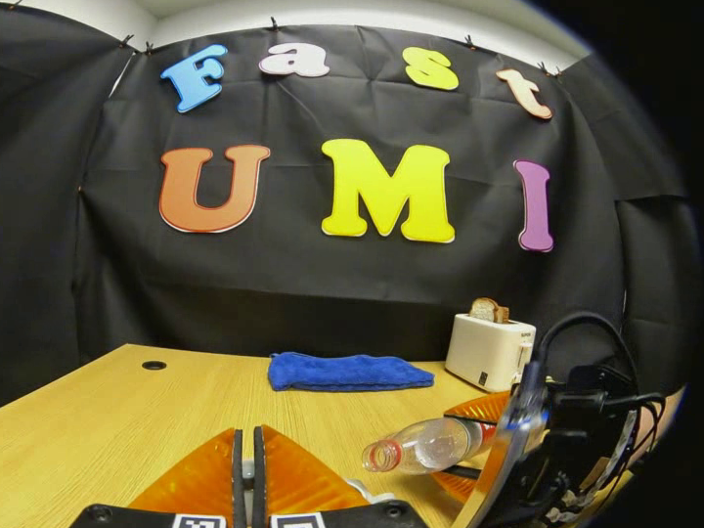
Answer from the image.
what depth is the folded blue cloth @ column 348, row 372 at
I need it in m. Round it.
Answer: 0.56m
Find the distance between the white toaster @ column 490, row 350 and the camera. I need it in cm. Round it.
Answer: 58cm
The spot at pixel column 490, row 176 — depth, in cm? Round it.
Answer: 83cm
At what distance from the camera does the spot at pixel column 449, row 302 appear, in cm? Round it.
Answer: 77cm
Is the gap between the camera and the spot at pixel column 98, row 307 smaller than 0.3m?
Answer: No
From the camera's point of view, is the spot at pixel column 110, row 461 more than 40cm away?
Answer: No
